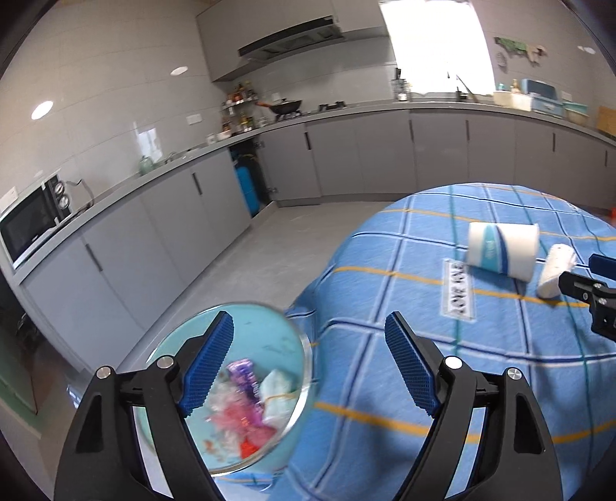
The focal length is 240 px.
I need to know which of the light blue trash bin at <266, 339> and the blue checked tablecloth at <385, 385> is farther from the camera. the light blue trash bin
Which is further off, the surface at <458, 294> or the surface at <352, 236>? the surface at <352, 236>
The surface at <310, 73> is how far from the camera (centimeters)? 187.2 cm
Is the surface at <263, 218> located more distant from the camera compared to the surface at <498, 285>? Answer yes or no. yes
From the camera, how far is the surface at <232, 209> (centimeters)? 167.1 cm
distance camera the surface at <177, 163>
In centimeters, please. 116.5 cm
Measure the straight-line distance from the light blue trash bin at <266, 339> to the blue checked tablecloth at <385, 385>. In centimeters, please. 20.5 cm
